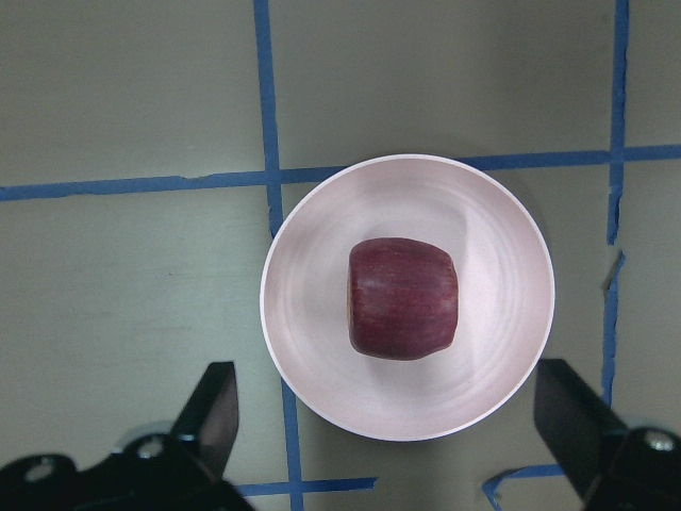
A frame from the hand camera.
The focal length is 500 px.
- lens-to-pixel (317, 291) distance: 0.356 m
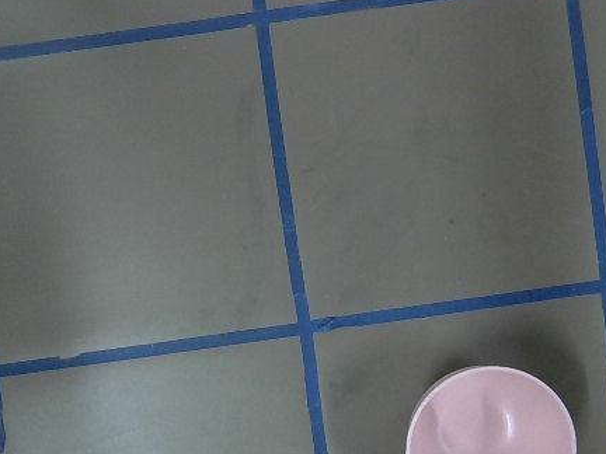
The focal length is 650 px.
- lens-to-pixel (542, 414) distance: 0.470 m
